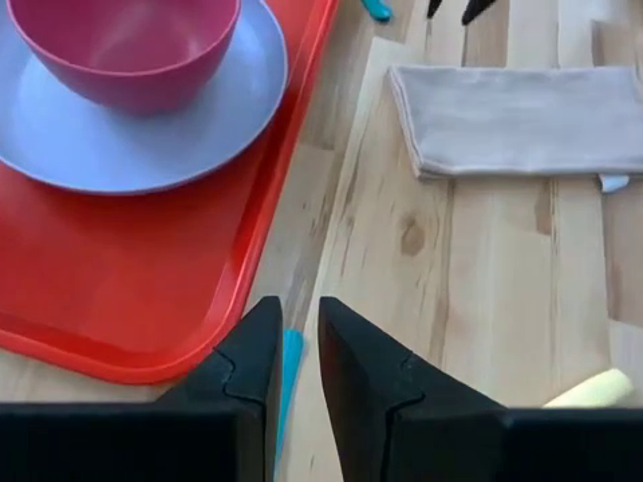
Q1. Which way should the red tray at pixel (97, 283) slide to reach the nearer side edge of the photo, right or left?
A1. left

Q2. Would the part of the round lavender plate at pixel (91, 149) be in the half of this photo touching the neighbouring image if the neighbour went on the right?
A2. no

